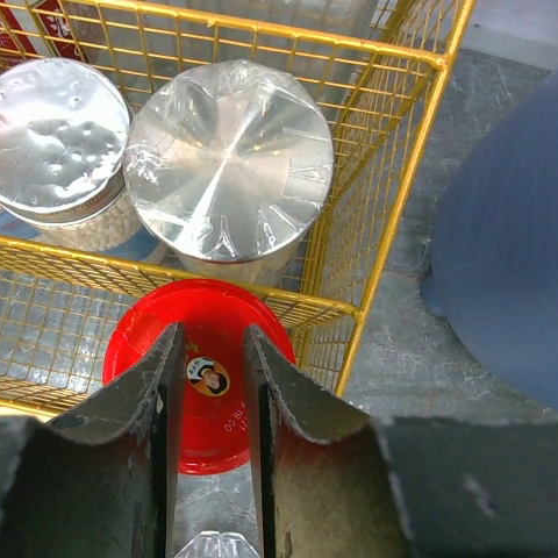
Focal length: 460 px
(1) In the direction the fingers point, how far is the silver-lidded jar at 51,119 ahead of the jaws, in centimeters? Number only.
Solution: 6.1
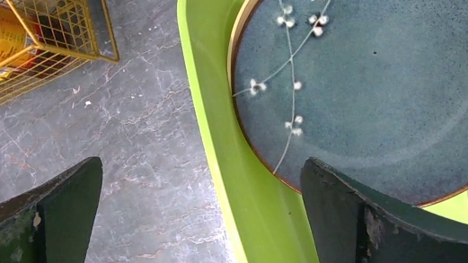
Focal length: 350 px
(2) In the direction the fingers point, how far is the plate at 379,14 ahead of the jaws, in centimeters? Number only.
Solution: 15.7
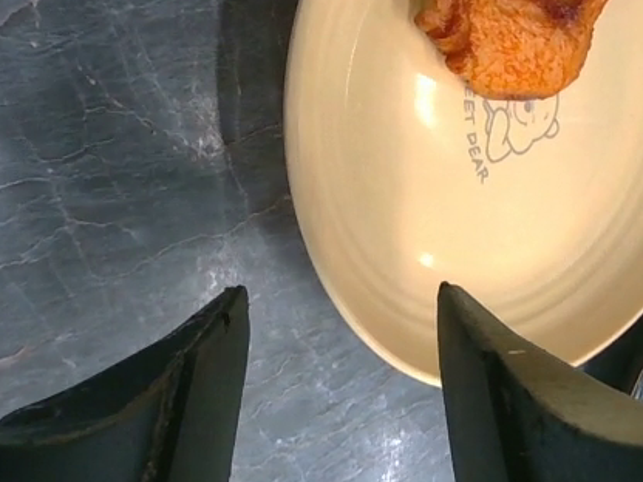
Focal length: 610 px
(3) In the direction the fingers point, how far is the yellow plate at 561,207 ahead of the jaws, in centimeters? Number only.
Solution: 7.8
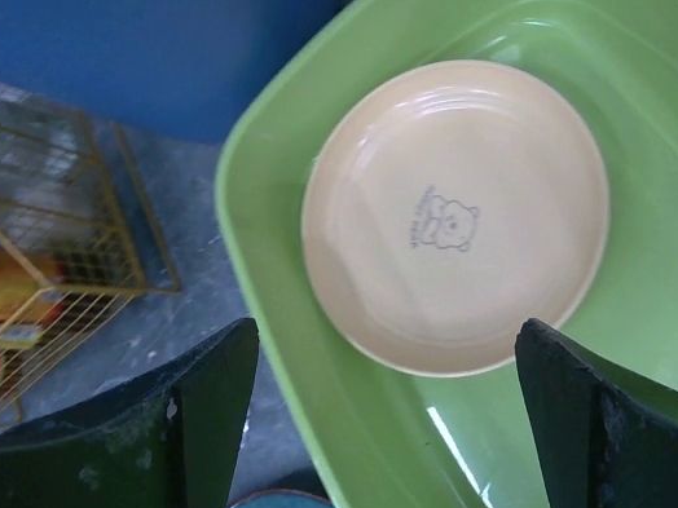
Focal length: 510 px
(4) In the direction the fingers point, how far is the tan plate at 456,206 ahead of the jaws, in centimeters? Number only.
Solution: 16.1
